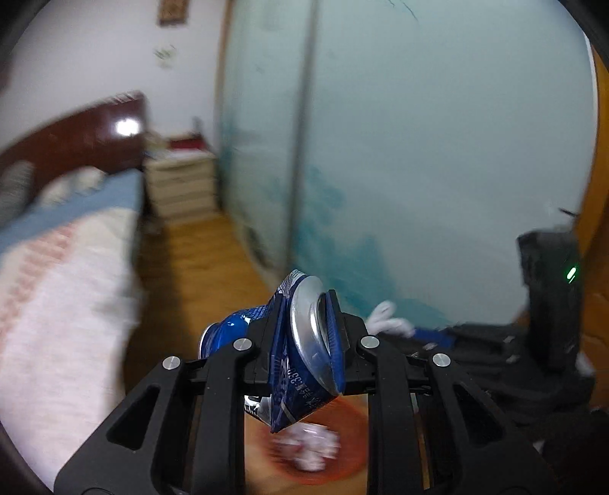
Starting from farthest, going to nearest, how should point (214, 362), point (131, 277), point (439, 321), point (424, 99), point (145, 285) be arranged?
point (145, 285) > point (131, 277) > point (439, 321) > point (424, 99) > point (214, 362)

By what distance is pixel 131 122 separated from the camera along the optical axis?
1261mm

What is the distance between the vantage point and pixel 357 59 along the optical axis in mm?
423

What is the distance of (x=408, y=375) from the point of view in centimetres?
6.7

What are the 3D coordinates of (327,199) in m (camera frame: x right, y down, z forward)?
(0.071, -0.138, 0.681)

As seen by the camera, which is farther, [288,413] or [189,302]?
[189,302]

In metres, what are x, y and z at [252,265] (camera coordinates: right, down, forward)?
(-0.302, 0.117, 1.385)

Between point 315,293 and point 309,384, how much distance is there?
0.047 m

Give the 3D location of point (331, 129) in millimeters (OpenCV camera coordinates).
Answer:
(77, -322, 586)

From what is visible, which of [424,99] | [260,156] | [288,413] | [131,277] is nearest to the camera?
[288,413]

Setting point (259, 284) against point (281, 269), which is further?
point (259, 284)

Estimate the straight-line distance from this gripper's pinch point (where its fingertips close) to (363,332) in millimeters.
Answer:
47

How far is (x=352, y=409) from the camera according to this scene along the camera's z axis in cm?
51.1

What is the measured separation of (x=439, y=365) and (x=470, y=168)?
0.382m

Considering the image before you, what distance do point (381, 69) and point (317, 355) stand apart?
546 millimetres

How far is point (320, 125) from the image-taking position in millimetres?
616

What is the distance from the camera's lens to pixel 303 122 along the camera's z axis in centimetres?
68.3

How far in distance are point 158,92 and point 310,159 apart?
1.674 m

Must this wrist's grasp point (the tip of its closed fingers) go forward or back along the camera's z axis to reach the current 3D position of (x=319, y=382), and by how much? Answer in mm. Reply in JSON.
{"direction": "back", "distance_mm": 38}

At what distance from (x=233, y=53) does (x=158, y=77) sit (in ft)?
2.390

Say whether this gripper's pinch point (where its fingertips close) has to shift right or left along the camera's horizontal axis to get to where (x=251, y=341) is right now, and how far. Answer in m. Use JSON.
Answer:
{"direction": "left", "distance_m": 0.020}

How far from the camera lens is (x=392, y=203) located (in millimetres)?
480

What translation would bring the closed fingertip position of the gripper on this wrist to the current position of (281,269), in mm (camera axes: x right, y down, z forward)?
(-97, 66, 899)

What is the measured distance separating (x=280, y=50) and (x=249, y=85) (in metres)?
0.376

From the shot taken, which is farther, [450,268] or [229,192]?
[229,192]

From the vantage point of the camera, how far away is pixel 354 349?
0.267 ft

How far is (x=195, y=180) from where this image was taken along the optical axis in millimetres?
1579
